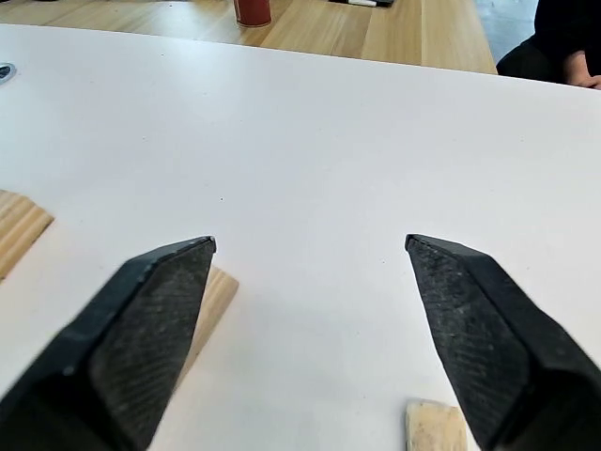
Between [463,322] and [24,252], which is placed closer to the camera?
[463,322]

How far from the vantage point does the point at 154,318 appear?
6.5 cm

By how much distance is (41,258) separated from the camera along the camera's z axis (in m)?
0.190

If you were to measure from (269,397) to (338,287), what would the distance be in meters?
0.071

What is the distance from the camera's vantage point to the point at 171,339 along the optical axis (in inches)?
2.86

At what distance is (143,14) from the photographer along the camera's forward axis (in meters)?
0.469

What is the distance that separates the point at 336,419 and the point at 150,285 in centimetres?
12.0

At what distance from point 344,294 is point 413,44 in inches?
16.49

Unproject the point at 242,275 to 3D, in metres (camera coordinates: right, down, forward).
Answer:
(-0.042, 0.027, 0.184)

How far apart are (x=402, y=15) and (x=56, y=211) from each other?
56.3 centimetres

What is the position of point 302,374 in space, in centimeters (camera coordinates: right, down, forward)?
(-0.2, 7.4, 15.0)

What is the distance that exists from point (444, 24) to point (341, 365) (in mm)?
555

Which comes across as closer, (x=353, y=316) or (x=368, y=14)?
(x=353, y=316)

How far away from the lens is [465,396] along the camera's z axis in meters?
0.068

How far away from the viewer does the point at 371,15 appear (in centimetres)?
47.9

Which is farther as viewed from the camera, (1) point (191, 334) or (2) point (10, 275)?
(2) point (10, 275)

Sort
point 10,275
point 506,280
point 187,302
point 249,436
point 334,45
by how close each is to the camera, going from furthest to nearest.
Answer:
point 334,45
point 10,275
point 249,436
point 187,302
point 506,280

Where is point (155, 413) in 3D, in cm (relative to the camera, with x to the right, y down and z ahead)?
(-3.5, 4.2, 6.7)

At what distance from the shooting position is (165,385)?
0.071 meters

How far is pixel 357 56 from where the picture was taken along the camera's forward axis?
15.45 inches

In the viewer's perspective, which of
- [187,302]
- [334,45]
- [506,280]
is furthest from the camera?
[334,45]

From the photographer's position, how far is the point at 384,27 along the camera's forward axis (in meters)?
0.450

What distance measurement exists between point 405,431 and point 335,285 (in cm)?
8.1
